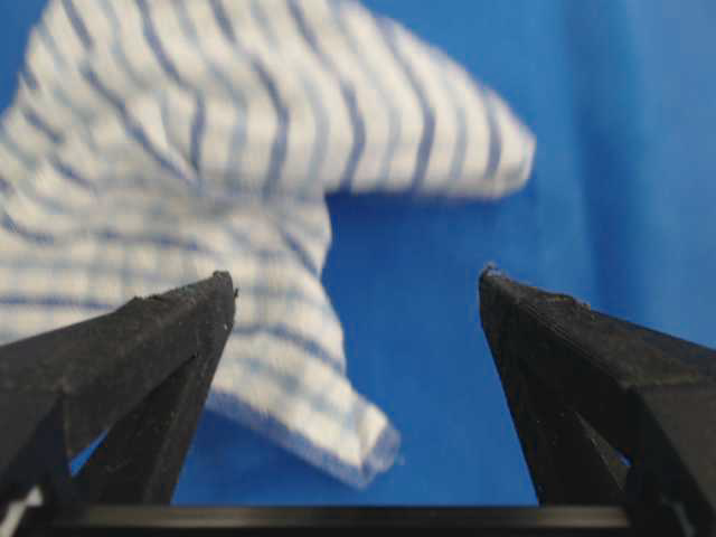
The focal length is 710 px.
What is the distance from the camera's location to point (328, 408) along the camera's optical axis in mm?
243

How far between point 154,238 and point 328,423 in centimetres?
10.0

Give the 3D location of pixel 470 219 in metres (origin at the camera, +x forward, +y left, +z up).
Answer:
(0.284, -0.050, 0.017)

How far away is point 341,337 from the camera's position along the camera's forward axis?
266 mm

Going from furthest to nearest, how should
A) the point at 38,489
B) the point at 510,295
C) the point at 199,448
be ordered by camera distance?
the point at 199,448 > the point at 510,295 > the point at 38,489

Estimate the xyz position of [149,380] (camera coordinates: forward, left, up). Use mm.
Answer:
(118, 32, -19)

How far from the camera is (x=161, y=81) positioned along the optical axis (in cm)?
29.1

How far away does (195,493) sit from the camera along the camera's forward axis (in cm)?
24.7

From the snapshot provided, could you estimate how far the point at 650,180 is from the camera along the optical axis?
0.290 meters

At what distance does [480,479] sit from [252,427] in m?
0.083

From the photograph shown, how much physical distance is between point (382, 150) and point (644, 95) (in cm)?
11.9

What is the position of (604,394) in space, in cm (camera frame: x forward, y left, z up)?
(9.6, -3.5, -1.8)

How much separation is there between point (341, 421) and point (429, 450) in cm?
3.4

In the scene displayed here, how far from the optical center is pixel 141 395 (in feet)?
0.377

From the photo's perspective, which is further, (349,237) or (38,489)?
(349,237)

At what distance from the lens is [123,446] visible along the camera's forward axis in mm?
130

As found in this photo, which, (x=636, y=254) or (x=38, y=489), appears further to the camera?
(x=636, y=254)

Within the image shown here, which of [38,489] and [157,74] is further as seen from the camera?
[157,74]

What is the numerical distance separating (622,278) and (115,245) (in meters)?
0.197

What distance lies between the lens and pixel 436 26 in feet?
1.043

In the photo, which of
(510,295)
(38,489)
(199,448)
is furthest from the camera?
(199,448)

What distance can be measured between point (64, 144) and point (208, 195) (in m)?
0.064

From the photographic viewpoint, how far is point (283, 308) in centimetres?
26.0
